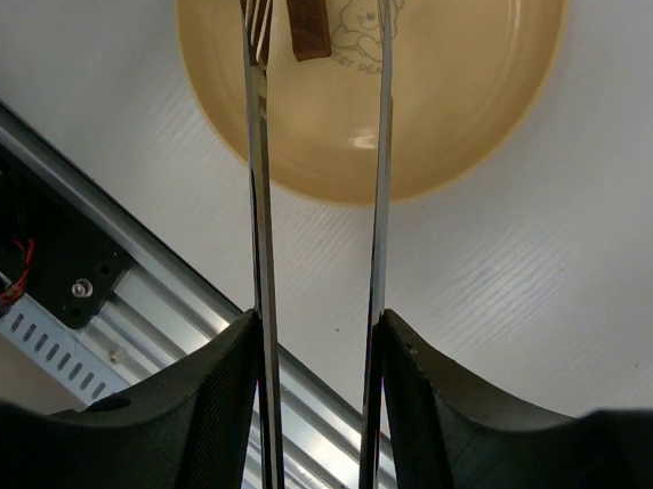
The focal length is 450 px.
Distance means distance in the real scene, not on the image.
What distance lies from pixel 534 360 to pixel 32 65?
368mm

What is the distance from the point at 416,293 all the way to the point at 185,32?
0.199 meters

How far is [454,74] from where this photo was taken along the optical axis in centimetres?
24.5

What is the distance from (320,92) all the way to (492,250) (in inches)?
5.38

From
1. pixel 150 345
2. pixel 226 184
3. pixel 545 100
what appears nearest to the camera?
pixel 545 100

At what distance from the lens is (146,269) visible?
0.988ft

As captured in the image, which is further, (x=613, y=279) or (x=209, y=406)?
(x=613, y=279)

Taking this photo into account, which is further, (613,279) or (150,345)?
(150,345)

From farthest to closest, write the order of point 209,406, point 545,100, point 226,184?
point 226,184 → point 545,100 → point 209,406

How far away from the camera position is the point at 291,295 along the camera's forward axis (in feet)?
0.949

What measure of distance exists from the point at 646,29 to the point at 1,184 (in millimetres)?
379

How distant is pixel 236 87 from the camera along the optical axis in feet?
0.856

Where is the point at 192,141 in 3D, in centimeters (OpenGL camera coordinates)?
(-8.3, 6.4, -27.9)

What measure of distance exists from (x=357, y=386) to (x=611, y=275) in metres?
0.169

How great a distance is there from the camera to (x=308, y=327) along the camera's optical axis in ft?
0.957

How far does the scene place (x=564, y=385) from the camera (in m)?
0.273

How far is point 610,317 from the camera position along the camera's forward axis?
261 mm

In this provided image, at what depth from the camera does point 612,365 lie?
0.266 metres

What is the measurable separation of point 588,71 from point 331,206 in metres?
0.158

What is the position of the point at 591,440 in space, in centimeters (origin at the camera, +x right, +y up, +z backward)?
(2.1, -1.6, -3.5)

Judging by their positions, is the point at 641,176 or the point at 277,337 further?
the point at 277,337

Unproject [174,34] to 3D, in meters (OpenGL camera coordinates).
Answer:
(-0.091, 0.125, -0.268)

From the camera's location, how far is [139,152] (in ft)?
0.938
